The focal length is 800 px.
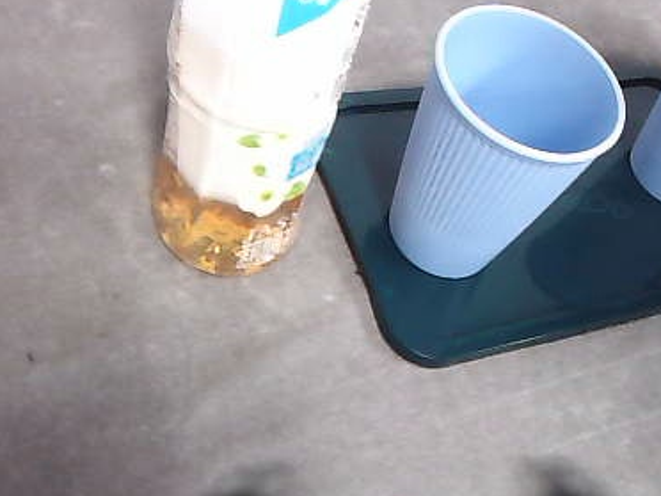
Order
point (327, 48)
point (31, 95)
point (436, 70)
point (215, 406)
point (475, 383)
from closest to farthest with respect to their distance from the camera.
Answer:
point (327, 48)
point (436, 70)
point (215, 406)
point (475, 383)
point (31, 95)

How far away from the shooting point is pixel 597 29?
54.0cm

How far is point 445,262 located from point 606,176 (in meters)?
0.141

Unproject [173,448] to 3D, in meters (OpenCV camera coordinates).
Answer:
(-0.062, 0.080, 0.323)

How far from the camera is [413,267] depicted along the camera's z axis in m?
0.392

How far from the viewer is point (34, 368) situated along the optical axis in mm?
330

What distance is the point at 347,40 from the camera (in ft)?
0.894

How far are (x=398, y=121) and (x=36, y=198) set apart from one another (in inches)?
7.40

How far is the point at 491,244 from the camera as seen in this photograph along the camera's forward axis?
14.38 inches

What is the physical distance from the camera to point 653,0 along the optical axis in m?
0.571

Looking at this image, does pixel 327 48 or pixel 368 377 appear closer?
pixel 327 48

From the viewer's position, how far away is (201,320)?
35.7cm

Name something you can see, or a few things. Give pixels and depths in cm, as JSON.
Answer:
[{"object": "jasmine bottle", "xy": [262, 59], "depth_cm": 26.4}]

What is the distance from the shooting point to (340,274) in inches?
15.20

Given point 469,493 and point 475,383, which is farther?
point 475,383

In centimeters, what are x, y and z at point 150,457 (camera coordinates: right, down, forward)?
(-7.0, 8.2, 32.0)

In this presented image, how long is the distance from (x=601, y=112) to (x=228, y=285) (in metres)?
0.180
